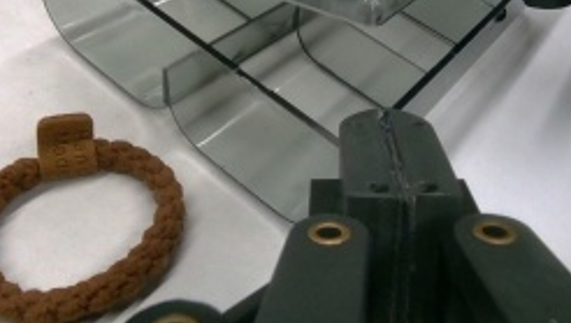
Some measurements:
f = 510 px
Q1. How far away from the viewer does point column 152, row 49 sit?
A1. 14.2 centimetres.

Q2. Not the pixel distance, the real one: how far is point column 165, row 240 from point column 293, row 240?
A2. 7.1 centimetres.

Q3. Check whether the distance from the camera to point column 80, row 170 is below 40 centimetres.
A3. Yes.

